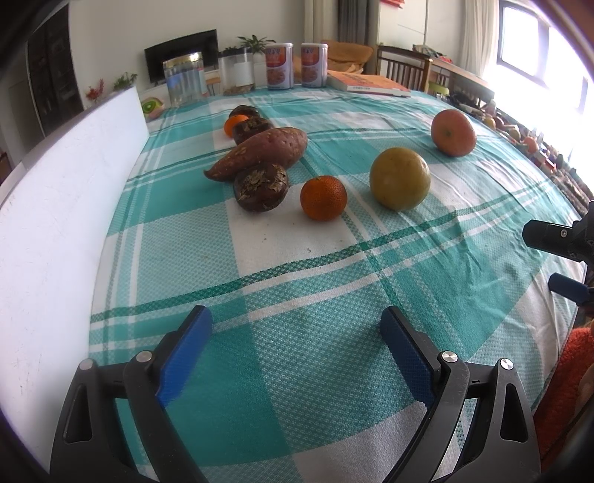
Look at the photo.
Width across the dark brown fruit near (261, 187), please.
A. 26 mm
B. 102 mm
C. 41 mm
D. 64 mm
C
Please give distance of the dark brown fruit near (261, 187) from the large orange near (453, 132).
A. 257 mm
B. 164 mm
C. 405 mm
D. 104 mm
A
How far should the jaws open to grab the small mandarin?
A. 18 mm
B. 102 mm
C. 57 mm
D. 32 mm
D
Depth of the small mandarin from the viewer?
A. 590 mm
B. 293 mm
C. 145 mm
C
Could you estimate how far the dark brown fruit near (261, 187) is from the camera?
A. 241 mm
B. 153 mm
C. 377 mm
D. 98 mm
B
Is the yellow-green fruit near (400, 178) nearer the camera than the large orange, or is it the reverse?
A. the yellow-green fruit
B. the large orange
A
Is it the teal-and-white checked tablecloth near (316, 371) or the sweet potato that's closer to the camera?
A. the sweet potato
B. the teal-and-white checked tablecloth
B
